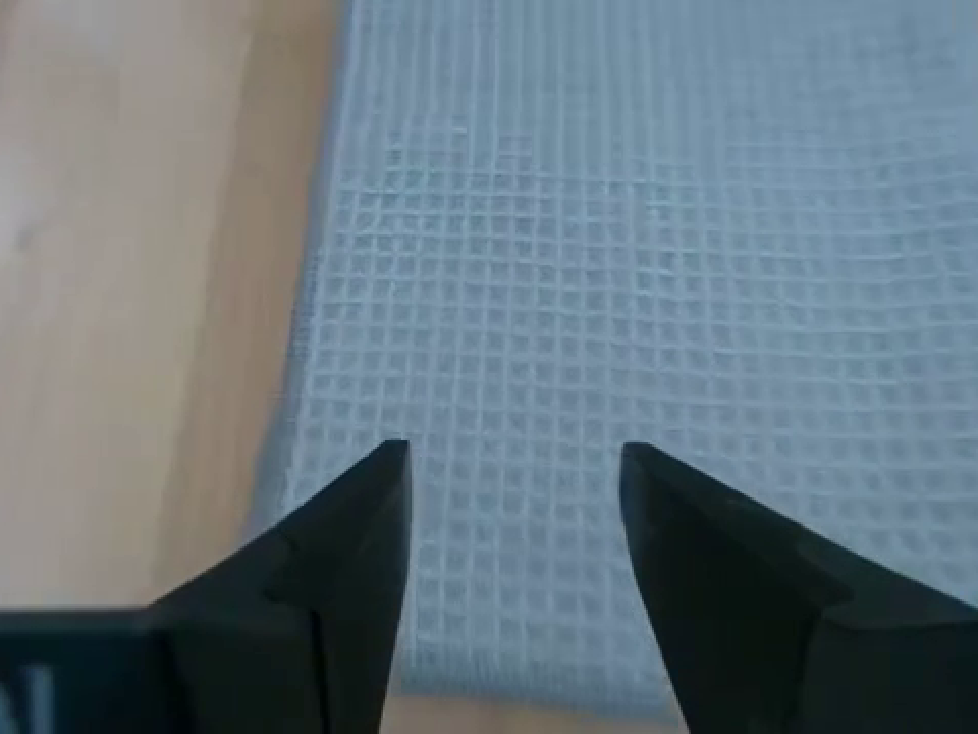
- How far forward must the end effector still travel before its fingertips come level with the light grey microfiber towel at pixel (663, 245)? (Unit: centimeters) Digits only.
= 9.1
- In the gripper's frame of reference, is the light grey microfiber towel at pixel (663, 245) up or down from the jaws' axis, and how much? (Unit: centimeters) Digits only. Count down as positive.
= -2.2
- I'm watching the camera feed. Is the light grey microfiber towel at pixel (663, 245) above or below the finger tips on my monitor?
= Above.
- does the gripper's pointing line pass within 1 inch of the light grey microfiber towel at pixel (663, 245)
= No.
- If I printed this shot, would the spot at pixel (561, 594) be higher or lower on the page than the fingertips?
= Lower.
